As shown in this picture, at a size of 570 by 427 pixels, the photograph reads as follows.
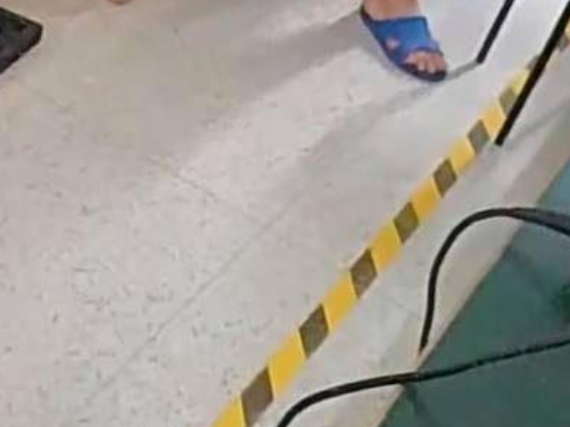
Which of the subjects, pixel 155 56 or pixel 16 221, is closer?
pixel 16 221

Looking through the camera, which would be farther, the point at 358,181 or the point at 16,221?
the point at 358,181

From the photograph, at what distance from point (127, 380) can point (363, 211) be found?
514 mm

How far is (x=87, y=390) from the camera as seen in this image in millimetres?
1287

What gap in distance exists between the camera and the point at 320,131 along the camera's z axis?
1779 millimetres

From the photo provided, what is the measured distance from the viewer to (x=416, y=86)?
1886mm

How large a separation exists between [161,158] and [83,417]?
506 millimetres

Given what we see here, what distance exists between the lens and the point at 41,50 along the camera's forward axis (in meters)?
1.742

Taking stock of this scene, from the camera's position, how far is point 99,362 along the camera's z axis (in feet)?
4.345

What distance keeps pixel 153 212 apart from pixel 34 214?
178 mm

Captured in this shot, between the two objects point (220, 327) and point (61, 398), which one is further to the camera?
point (220, 327)

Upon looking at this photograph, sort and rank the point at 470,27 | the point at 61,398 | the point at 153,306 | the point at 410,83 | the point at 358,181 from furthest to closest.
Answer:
the point at 470,27 → the point at 410,83 → the point at 358,181 → the point at 153,306 → the point at 61,398

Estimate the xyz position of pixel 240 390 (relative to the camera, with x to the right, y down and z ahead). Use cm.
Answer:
(-5.9, 23.6, 134.7)

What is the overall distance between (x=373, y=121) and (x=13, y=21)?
652 millimetres

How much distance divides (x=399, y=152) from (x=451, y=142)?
0.106 m

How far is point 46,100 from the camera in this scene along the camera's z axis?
166.6cm

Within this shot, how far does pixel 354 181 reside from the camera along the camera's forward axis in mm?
1695

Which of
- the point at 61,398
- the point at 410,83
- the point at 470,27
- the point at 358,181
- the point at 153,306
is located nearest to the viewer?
the point at 61,398

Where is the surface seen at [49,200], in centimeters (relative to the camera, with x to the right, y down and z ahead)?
(-35.2, -1.9, 150.7)

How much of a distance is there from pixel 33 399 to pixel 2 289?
190 millimetres

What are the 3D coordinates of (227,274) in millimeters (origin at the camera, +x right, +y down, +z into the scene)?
(-83, 89, 1475)

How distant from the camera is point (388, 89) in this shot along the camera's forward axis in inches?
74.05

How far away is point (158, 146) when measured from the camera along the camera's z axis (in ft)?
5.390
